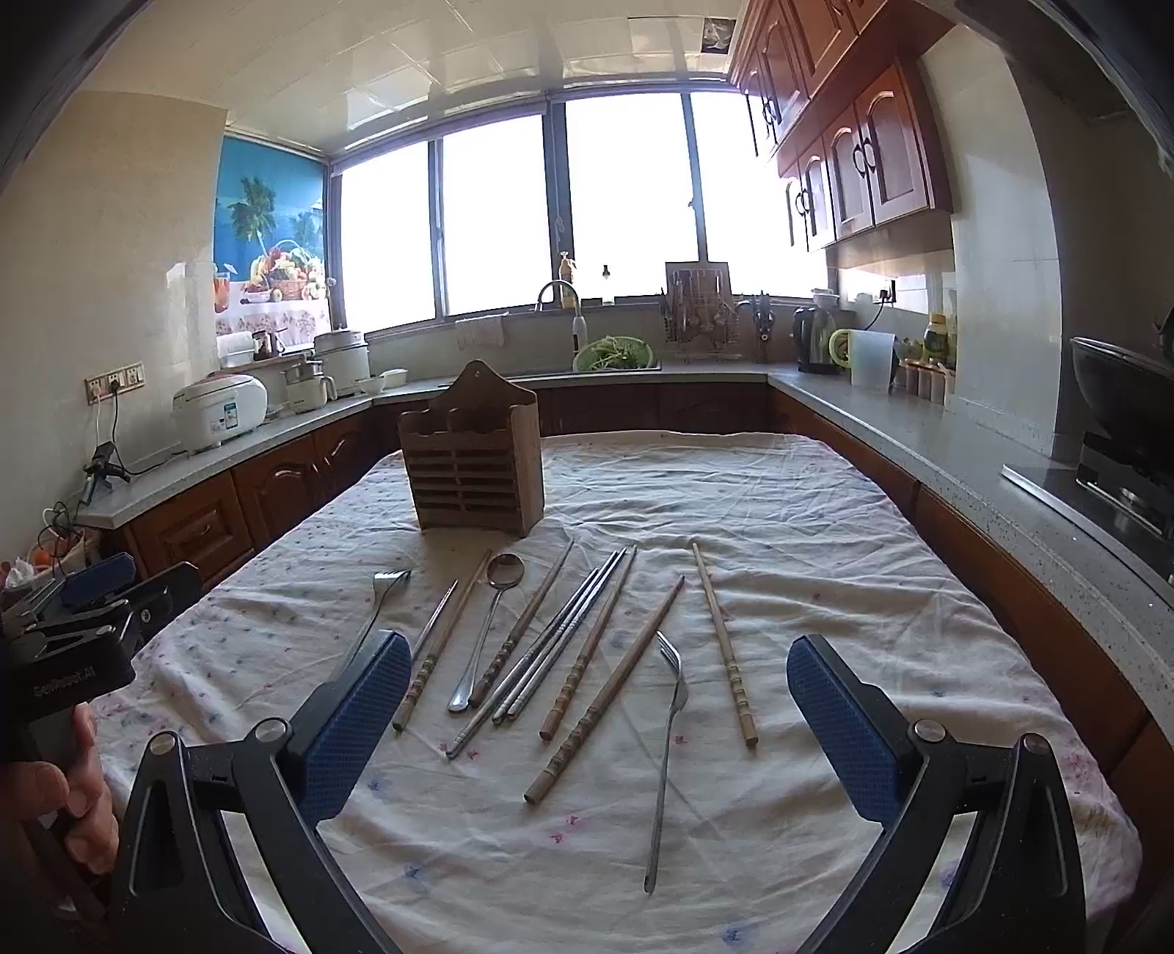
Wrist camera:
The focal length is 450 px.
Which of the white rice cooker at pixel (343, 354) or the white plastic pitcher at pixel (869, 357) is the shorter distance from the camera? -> the white plastic pitcher
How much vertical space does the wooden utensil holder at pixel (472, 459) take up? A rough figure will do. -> 15 centimeters
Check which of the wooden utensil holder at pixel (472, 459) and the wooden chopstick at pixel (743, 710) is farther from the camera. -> the wooden utensil holder
